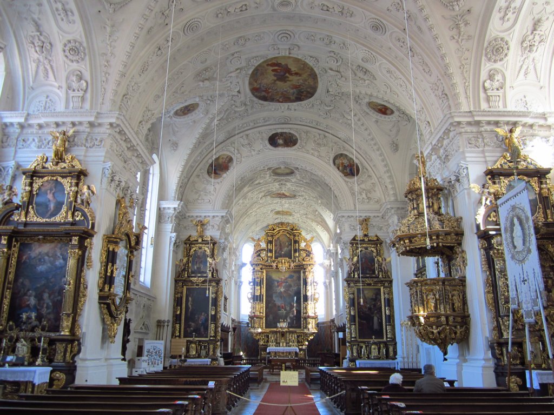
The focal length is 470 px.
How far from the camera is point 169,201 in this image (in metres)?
17.9

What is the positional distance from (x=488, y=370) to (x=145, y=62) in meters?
10.9

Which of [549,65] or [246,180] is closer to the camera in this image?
[549,65]

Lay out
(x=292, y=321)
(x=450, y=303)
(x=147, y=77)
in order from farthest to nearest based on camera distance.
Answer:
(x=292, y=321) → (x=147, y=77) → (x=450, y=303)

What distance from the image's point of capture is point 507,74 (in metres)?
11.7

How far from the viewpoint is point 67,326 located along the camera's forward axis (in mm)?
9609

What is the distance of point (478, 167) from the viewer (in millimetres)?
10906

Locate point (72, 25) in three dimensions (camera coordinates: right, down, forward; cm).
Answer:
(-483, -430, 1105)

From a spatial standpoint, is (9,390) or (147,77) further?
(147,77)

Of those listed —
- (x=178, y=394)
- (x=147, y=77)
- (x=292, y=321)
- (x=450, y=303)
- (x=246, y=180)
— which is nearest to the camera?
(x=178, y=394)

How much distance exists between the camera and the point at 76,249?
10.1 meters

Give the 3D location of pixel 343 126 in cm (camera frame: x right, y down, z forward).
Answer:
(262, -317, 1831)

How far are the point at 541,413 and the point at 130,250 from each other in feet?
31.9

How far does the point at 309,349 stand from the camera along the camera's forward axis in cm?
3288

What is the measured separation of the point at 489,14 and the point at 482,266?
599 cm

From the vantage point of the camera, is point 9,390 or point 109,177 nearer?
point 9,390

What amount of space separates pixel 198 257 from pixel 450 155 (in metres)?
11.4

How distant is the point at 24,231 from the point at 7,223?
516 mm

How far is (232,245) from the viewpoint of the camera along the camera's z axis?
1107 inches

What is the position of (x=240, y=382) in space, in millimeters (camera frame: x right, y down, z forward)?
(-985, 4721, 12617)

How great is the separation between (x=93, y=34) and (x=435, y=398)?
34.9ft

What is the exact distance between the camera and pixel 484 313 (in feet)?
32.8

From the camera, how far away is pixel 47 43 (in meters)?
11.4
